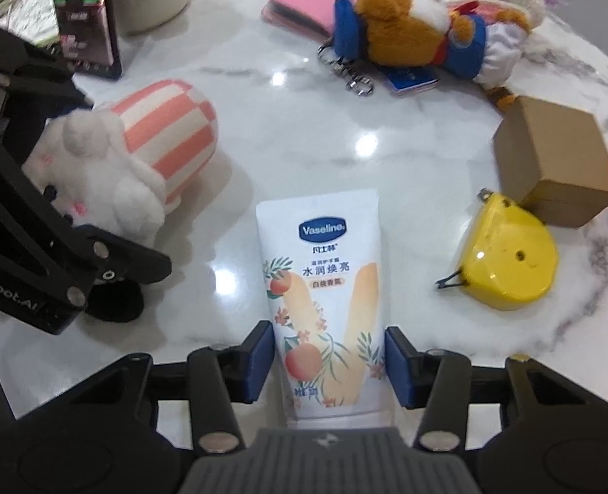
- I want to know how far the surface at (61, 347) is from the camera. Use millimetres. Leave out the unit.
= 172
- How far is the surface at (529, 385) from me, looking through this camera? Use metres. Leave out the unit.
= 0.070
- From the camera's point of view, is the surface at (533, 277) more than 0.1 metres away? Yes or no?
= Yes.
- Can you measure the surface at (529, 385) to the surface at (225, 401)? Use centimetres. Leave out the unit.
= 6.7
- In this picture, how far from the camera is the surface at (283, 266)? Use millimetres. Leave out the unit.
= 141
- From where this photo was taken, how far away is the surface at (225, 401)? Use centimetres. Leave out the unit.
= 7.3
